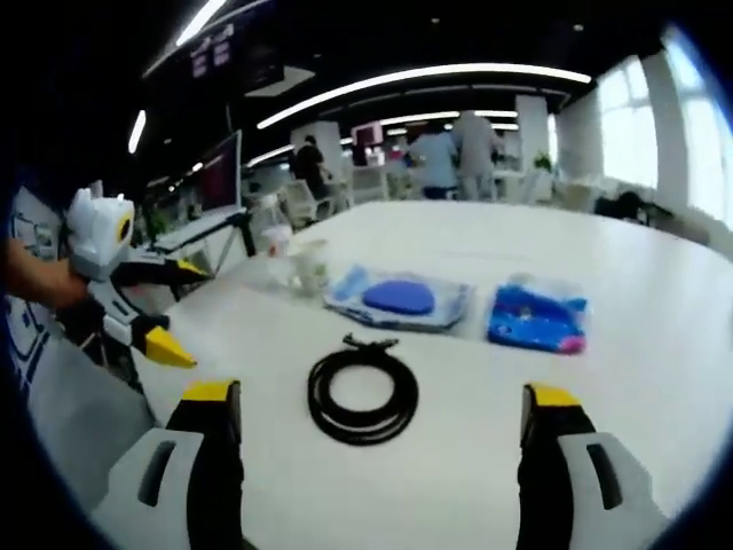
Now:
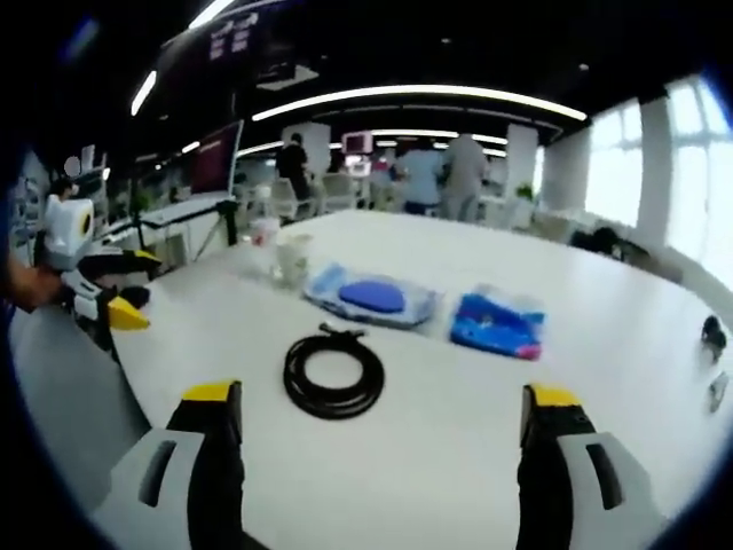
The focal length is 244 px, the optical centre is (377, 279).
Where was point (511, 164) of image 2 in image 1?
[524, 136]
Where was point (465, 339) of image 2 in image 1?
[503, 337]
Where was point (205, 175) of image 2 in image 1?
[213, 192]
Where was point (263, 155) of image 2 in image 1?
[275, 160]
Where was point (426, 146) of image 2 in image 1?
[438, 128]
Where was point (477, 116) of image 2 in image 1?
[482, 92]
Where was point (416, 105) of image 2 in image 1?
[419, 90]
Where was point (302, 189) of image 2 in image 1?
[319, 189]
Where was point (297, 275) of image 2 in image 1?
[317, 283]
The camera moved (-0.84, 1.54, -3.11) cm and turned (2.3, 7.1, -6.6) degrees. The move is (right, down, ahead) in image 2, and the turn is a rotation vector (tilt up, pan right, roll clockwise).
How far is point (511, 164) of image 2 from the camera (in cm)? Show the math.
In image 1: (524, 136)
Lens distortion: too large to triangulate
Depth: about 451.6 cm
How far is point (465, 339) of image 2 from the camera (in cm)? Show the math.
In image 1: (503, 337)
Lens distortion: too large to triangulate
Depth: about 28.9 cm
